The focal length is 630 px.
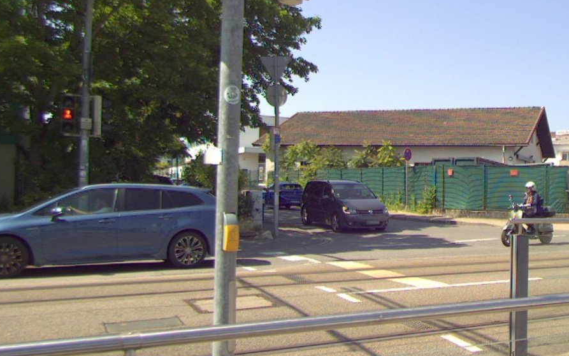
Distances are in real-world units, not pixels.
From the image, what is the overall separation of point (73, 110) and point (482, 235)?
1108 centimetres

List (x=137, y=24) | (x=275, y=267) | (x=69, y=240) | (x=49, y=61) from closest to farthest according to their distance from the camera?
(x=275, y=267)
(x=69, y=240)
(x=49, y=61)
(x=137, y=24)

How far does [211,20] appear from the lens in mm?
3278

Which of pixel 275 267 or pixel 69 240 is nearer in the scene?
pixel 275 267

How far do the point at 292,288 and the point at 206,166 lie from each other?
15.2 feet

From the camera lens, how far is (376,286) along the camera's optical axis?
7.57m

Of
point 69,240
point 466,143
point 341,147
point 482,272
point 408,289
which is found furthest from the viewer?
point 341,147

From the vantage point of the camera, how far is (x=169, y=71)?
15.6 meters

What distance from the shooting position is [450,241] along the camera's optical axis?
1575 cm

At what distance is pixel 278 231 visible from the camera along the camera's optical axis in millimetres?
17767

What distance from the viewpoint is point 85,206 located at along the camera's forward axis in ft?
35.4

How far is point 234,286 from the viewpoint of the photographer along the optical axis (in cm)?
806

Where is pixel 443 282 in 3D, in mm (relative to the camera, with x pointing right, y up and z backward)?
(2043, -1294, -7855)

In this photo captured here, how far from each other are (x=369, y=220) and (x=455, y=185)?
7.69m

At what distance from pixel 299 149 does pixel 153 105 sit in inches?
995

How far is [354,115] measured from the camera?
51626mm

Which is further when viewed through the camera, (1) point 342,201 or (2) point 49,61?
(1) point 342,201

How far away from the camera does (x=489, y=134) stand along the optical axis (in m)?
41.8

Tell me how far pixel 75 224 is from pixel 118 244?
72 cm

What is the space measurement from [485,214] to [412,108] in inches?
1054

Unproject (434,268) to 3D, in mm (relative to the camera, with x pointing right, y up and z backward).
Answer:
(2342, -1374, -9588)

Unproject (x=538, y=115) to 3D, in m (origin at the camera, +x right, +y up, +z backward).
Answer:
(19.95, 4.79, -46.89)

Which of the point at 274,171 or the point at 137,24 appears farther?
the point at 274,171
